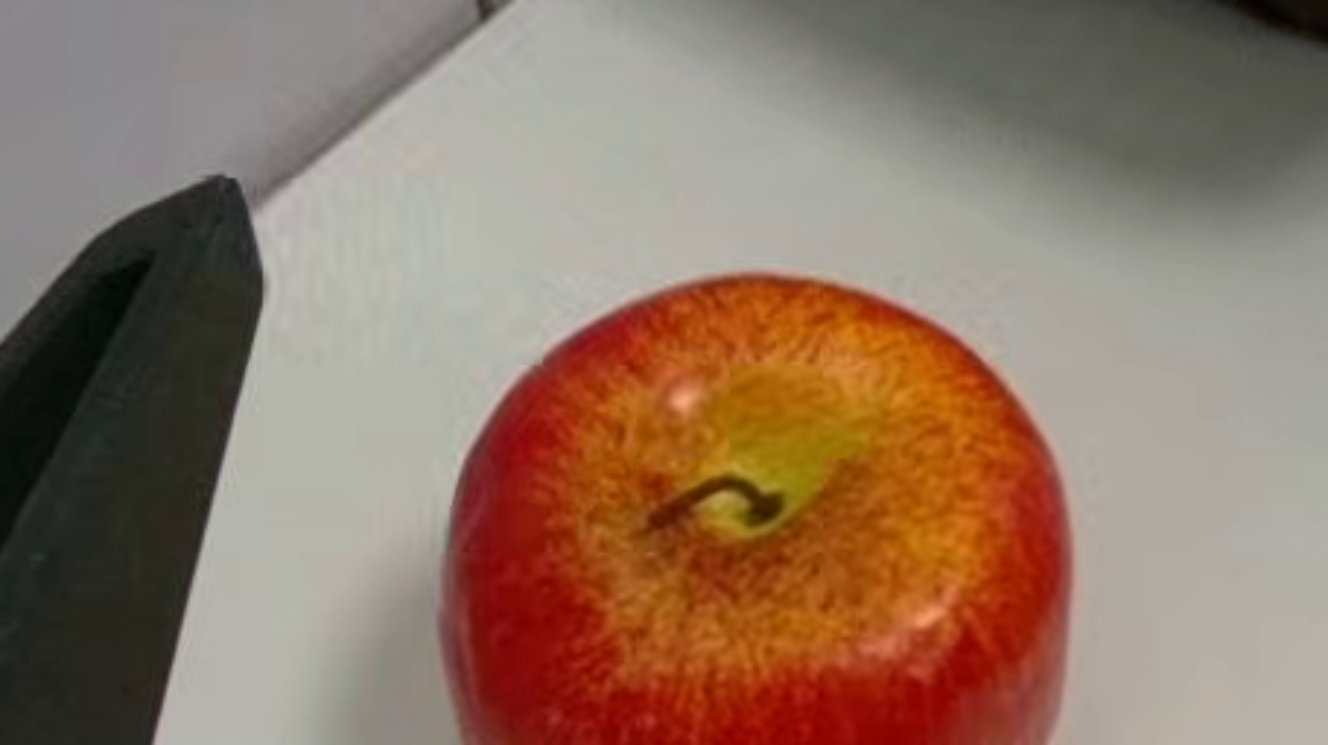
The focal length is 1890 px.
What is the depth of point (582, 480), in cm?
23.0
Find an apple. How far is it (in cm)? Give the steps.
Pixel: (757, 597)
Edge pixels: (448, 573), (1067, 632)
Size in pixels = √((1067 - 448)² + (632 - 573)²) = 622 px
Physical size ≈ 7.7 cm
Depth = focal length · physical size / size in pixels = 1890 · 7.7 / 622 = 23.4 cm
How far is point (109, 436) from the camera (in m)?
0.095
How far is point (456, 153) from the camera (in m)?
0.363
